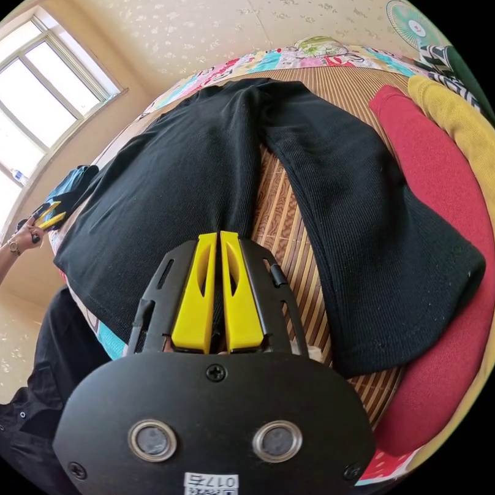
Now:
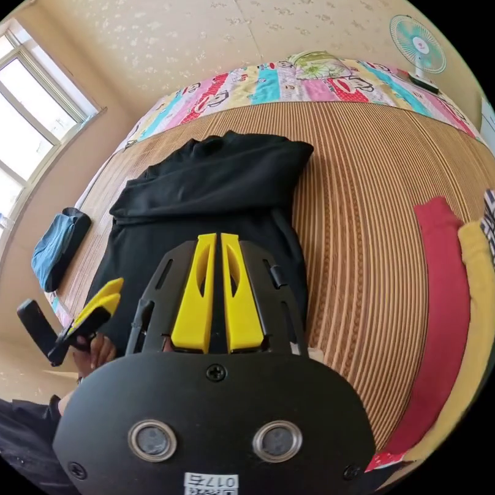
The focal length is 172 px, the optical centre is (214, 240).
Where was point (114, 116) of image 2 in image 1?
[135, 96]
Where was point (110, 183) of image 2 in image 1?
[121, 143]
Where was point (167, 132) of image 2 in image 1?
[175, 101]
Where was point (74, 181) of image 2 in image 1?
[92, 150]
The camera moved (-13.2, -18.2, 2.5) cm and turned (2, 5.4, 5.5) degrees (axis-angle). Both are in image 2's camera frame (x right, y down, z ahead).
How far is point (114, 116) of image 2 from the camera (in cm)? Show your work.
Same point in image 1: (135, 96)
Lens distortion: too large to triangulate
Depth by eye ≈ 137.5 cm
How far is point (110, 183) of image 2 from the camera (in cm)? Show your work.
Same point in image 1: (121, 143)
Lens distortion: too large to triangulate
Depth by eye ≈ 74.8 cm
